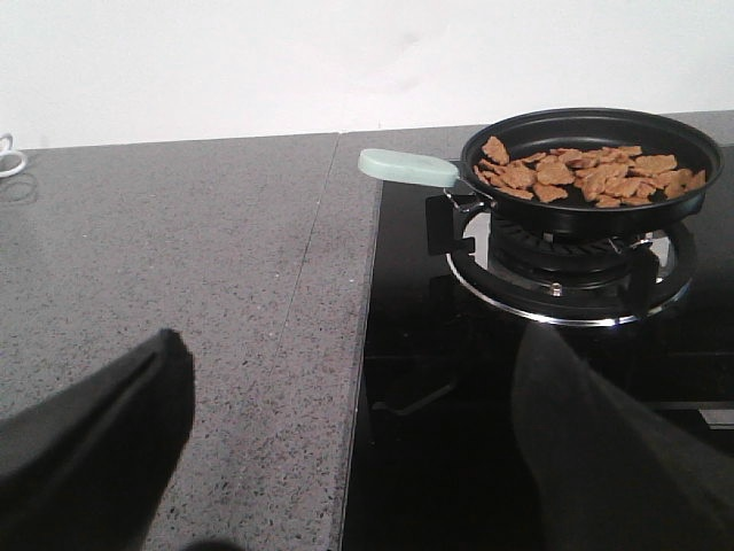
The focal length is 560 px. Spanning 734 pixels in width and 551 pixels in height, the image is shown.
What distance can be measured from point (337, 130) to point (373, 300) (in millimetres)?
336

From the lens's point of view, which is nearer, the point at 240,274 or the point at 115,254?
the point at 240,274

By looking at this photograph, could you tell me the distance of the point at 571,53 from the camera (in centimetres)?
62.3

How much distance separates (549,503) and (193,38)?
653 mm

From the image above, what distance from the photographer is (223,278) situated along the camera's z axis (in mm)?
459

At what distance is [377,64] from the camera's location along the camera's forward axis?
644 millimetres

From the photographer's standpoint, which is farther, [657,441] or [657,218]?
[657,218]

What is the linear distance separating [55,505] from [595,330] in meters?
0.35

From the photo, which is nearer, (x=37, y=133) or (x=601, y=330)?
(x=601, y=330)

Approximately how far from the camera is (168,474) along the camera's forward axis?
97 millimetres

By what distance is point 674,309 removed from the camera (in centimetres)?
37.4

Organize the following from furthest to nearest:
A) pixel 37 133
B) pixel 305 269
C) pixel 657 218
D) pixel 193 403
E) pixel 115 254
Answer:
pixel 37 133
pixel 115 254
pixel 305 269
pixel 657 218
pixel 193 403

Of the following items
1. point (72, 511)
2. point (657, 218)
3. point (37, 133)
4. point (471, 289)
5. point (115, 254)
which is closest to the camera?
point (72, 511)

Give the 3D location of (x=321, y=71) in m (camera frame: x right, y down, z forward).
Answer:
(-0.054, -0.206, 0.652)

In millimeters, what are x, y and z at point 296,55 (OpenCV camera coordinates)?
(-82, -221, 644)

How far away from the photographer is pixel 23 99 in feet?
2.28

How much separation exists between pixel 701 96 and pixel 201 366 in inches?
23.89

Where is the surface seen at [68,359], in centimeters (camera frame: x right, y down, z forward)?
(-20.9, 7.7, 39.6)

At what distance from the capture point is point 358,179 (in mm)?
583

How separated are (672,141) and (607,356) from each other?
0.17 metres

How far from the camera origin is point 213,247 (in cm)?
50.0

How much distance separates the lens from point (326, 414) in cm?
33.4

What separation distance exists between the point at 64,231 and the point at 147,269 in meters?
0.13
